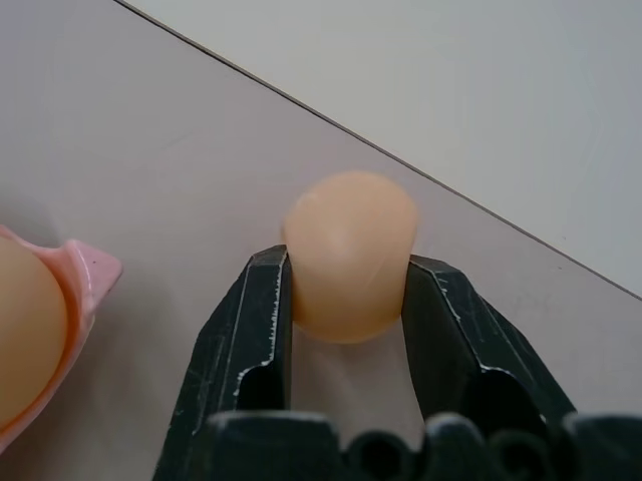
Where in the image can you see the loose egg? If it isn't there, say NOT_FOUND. (351, 242)
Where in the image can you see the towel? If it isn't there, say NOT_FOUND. NOT_FOUND
